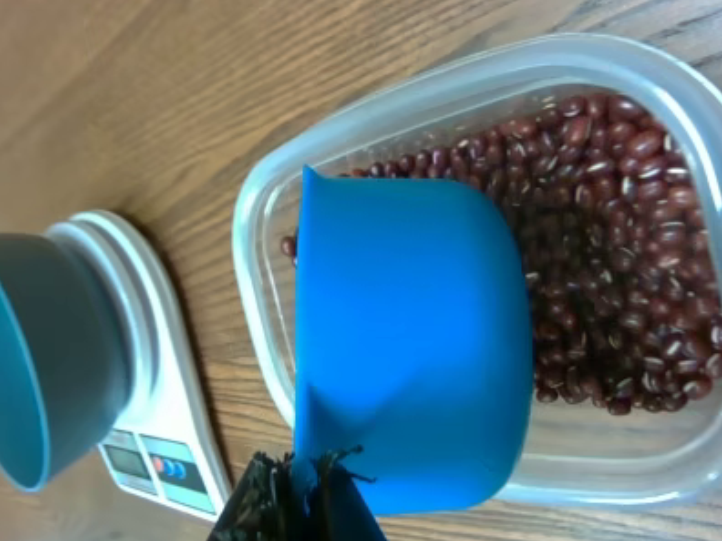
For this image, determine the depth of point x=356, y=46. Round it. 25 centimetres
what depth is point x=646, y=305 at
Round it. 16 centimetres
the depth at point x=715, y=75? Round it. 18 centimetres
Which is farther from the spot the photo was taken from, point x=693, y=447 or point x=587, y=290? Point x=587, y=290
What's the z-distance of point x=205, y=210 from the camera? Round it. 34 centimetres
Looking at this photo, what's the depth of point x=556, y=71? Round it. 14 centimetres
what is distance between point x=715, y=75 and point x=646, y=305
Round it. 7 centimetres
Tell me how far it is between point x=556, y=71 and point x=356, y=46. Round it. 13 centimetres
